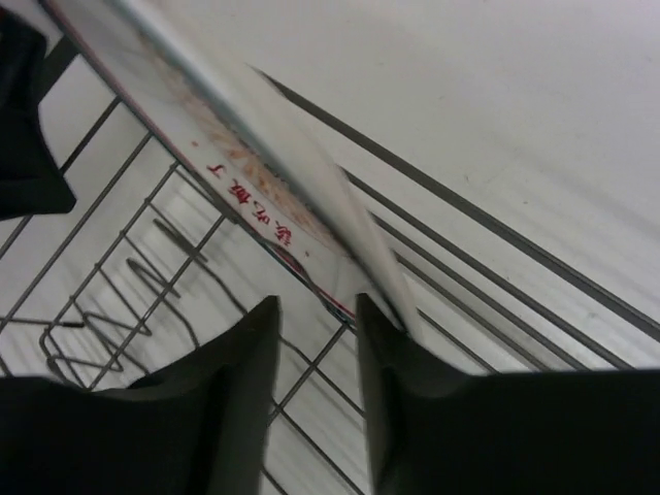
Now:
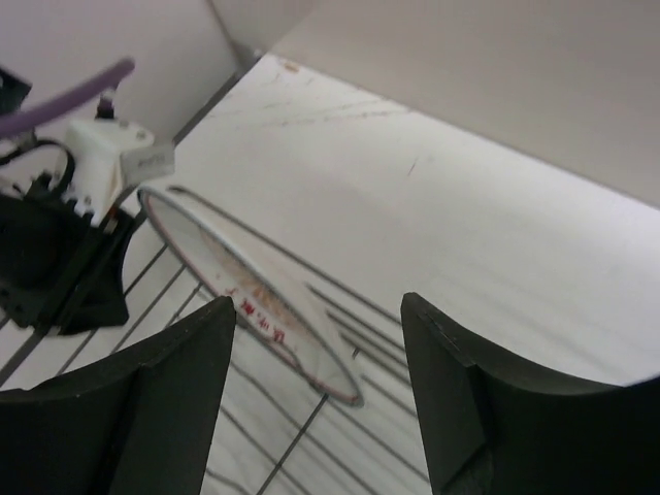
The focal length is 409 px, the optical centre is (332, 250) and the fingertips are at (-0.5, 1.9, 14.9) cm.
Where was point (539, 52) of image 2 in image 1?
out of view
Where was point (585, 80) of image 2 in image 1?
out of view
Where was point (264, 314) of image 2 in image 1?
[263, 202]
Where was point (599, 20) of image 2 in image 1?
out of view
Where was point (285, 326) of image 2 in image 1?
[292, 221]
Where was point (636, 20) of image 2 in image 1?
out of view
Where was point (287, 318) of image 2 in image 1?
[295, 209]
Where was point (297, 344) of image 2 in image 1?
[309, 248]
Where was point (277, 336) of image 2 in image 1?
[282, 235]
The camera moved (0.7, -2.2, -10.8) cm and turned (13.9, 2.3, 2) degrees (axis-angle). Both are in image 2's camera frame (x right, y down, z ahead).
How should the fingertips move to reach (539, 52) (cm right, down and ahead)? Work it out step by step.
Same point in image 1: out of view, so can't triangulate
Estimated depth ≈ 29.0 cm
Right of the camera ≈ 14.9 cm
Down from the camera ≈ -14.3 cm
Offset = (right, down, depth) − fingertips = (14.9, -14.3, 29.0) − (-0.5, 1.9, 14.9) = (15.4, -16.2, 14.1) cm
Would closing now pinch that exact spot? no
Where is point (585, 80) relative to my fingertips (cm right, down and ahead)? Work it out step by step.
Same point in image 1: out of view, so can't triangulate
Estimated depth ≈ 28.3 cm
Right of the camera ≈ 17.8 cm
Down from the camera ≈ -11.9 cm
Offset = (right, down, depth) − fingertips = (17.8, -11.9, 28.3) − (-0.5, 1.9, 14.9) = (18.3, -13.8, 13.4) cm
Would closing now pinch that exact spot? no
